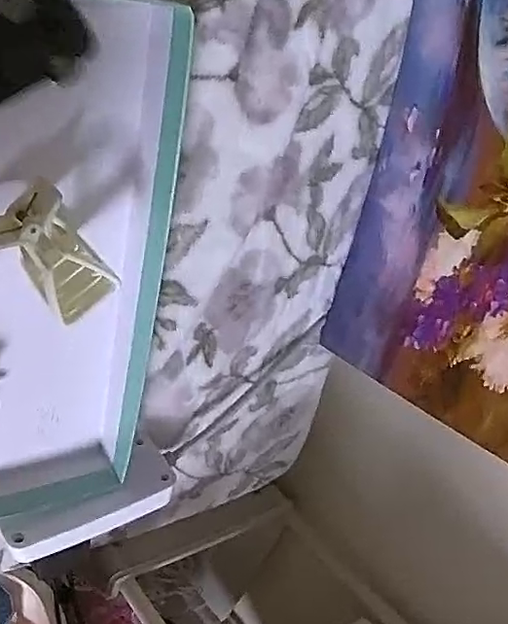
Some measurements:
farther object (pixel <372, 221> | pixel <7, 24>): pixel <372, 221>
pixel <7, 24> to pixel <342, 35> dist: 21 cm
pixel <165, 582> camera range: 74 cm
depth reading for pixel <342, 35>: 31 cm
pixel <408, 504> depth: 55 cm
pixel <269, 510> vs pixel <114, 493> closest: pixel <114, 493>
